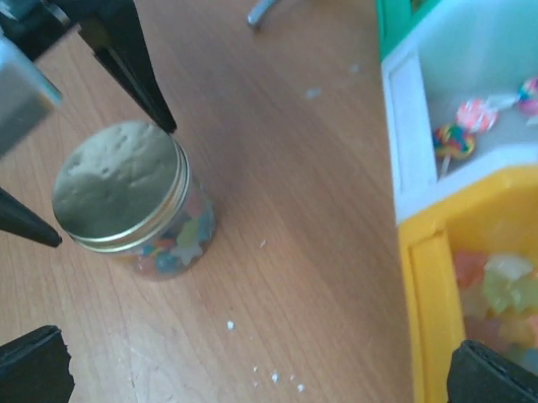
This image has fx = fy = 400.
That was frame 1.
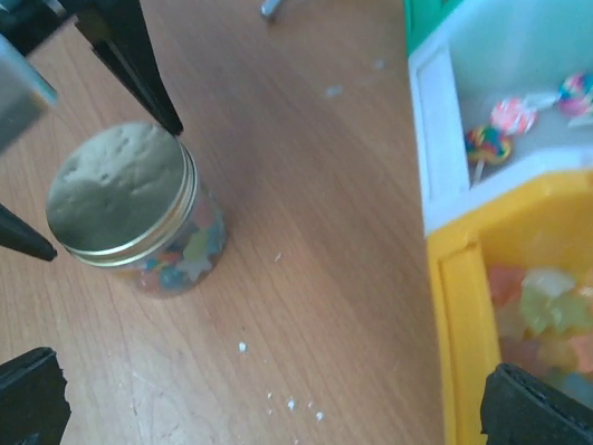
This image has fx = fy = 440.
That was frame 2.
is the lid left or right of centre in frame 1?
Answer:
left
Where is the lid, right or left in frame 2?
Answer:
left
